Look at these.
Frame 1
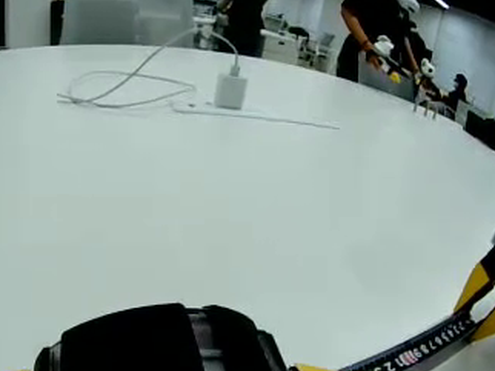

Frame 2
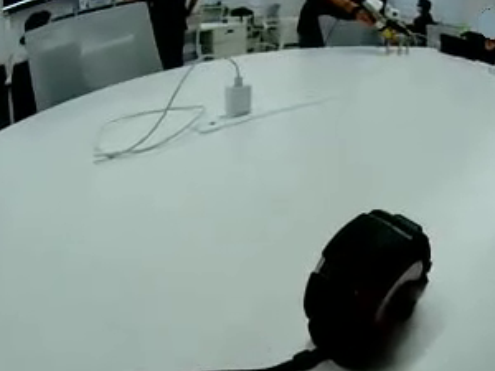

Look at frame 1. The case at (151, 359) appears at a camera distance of 65 mm.
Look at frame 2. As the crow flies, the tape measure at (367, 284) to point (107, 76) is 1133 mm.
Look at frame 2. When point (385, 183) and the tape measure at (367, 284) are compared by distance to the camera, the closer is the tape measure at (367, 284).
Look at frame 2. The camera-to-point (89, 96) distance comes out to 933 mm.
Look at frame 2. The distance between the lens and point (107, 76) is 1069 mm.
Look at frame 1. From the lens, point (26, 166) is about 254 mm away.
